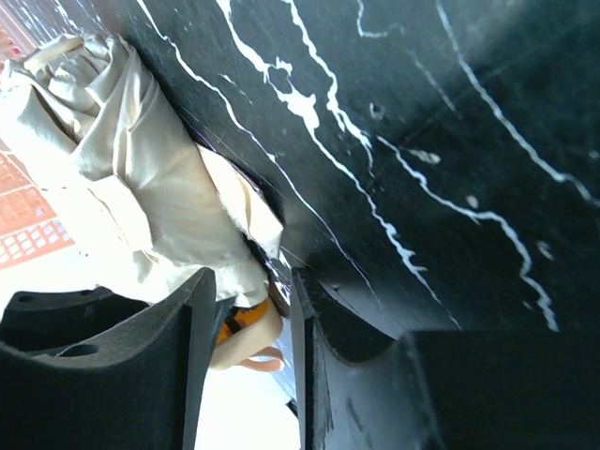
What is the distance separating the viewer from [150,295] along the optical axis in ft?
0.576

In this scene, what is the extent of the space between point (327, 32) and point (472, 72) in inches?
0.94

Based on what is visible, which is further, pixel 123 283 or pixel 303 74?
pixel 123 283

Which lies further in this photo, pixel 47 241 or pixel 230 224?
pixel 47 241

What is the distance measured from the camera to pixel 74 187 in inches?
5.51

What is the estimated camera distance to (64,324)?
0.215 metres

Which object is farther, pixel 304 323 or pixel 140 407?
pixel 304 323

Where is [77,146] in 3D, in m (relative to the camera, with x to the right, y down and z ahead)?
(-0.075, -0.026, 0.132)

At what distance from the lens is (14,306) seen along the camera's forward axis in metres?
0.207

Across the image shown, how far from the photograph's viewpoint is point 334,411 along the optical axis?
0.062 m

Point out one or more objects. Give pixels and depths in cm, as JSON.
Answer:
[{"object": "umbrella", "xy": [118, 178], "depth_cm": 13.7}]

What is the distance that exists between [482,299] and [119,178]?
118 mm

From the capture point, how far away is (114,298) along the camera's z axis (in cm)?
21.7

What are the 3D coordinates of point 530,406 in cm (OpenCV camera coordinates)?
(1.7, 1.4, 3.2)

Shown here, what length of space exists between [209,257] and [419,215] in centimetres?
11.7

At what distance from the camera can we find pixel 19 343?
205 mm

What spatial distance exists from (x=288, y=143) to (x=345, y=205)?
0.065 feet

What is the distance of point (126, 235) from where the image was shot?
0.151 m
